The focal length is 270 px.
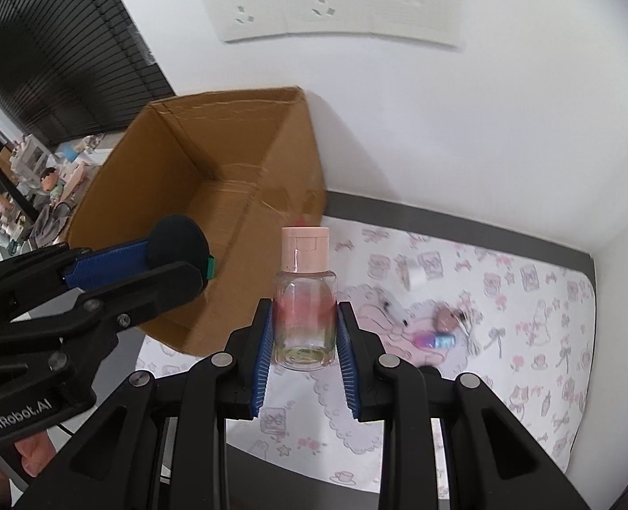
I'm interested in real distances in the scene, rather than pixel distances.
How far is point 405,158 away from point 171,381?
36.4 centimetres

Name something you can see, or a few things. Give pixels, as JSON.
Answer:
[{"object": "clear bottle", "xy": [304, 313]}, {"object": "thin white cord", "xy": [465, 325]}, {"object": "patterned mat", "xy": [523, 358]}]

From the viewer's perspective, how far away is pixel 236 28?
0.213 m

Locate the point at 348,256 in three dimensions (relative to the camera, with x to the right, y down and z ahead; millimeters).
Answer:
(53, 3, 420)

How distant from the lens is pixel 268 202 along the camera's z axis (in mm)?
239

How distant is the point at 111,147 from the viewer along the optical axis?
0.556 m

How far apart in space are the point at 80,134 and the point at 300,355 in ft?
3.269

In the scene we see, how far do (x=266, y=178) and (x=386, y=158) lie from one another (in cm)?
20.8

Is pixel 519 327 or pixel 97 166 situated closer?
pixel 519 327

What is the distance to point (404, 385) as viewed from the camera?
0.221 feet

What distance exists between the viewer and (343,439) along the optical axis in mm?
316

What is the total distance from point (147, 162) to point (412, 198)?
17.39 inches

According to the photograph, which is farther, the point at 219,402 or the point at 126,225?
the point at 126,225

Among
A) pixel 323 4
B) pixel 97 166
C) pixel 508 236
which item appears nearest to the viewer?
pixel 323 4

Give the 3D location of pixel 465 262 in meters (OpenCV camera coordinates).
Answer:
(0.238, 0.015, 0.385)

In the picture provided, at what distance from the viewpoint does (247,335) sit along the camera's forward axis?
92mm

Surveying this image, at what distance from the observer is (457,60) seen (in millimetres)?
188

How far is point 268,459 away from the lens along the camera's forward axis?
31.6 centimetres
